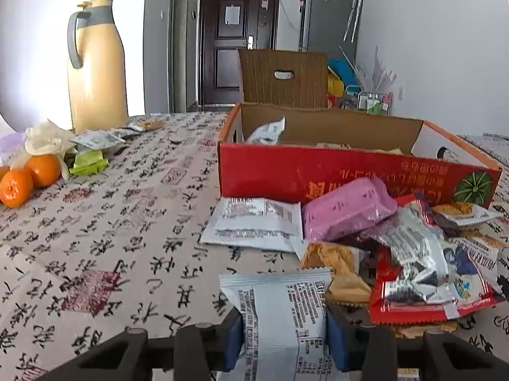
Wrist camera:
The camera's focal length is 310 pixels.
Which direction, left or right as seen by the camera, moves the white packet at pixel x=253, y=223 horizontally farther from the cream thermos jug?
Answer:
right
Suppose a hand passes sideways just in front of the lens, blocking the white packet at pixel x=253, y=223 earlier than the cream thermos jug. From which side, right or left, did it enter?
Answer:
right
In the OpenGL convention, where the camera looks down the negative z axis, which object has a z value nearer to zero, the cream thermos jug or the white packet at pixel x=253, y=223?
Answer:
the white packet
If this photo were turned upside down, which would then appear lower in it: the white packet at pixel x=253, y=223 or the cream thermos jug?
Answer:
the cream thermos jug
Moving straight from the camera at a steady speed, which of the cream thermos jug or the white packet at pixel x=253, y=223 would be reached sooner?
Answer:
the white packet
